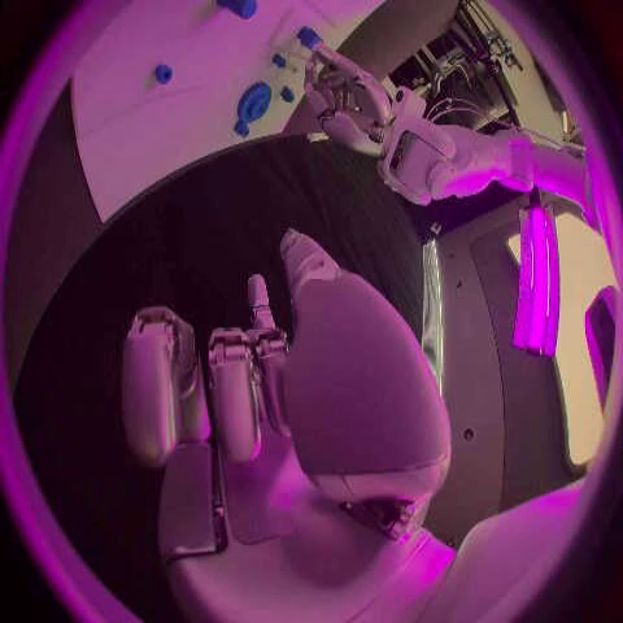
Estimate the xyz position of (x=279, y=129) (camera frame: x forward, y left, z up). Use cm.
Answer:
(31.0, 6.2, 33.0)

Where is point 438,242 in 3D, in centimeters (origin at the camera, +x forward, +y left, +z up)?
(204.2, -190.4, 80.2)

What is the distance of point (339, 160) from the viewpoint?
1.238m

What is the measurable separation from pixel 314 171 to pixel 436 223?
2.212m

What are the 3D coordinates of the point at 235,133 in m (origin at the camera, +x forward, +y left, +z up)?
(0.219, 0.120, 0.239)

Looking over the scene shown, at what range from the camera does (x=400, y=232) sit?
5.451 ft

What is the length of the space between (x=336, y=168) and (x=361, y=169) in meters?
0.492

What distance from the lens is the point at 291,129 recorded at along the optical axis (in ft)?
1.135

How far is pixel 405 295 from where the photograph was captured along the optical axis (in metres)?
1.399

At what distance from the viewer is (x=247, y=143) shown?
0.880ft

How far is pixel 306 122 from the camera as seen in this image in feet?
1.206

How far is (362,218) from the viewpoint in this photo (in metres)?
1.208

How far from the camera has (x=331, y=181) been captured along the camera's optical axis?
3.508 feet

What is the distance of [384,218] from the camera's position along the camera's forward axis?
1481 millimetres
